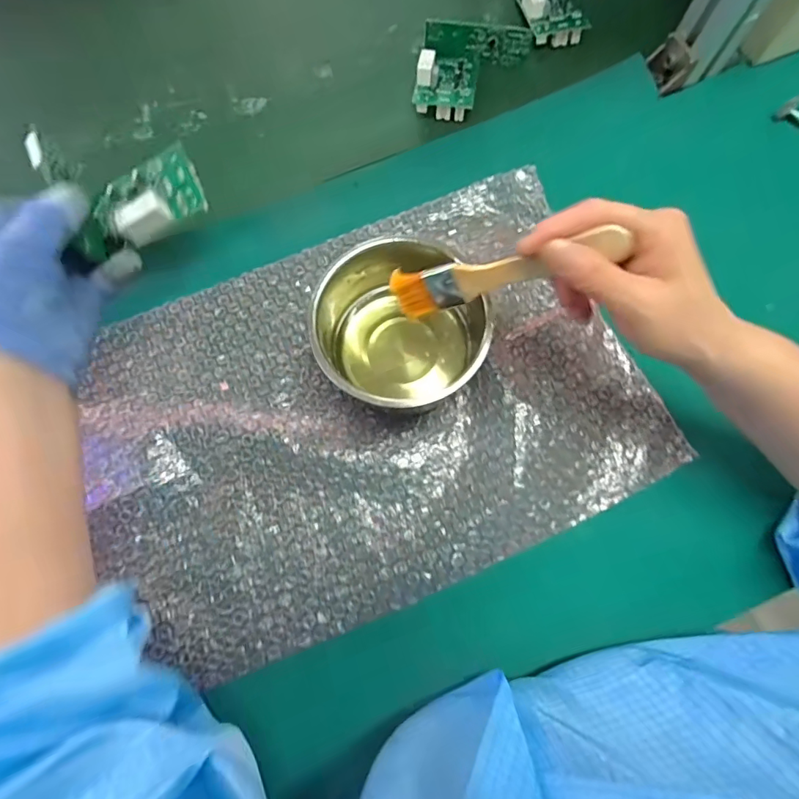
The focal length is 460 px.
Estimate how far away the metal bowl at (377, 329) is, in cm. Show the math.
Opposite edges: (308, 323), (493, 323)
Real size ≈ 13.6 cm
Apparent size = 493 - 308 = 185 px
Depth = focal length · real size / apparent size = 460 · 13.6 / 185 = 33.8 cm
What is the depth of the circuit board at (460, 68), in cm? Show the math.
Opposite edges: (419, 52), (529, 51)
Real size ≈ 10.4 cm
Apparent size = √((529 - 419)² + (52 - 51)²) = 110 px
Depth = focal length · real size / apparent size = 460 · 10.4 / 110 = 43.5 cm
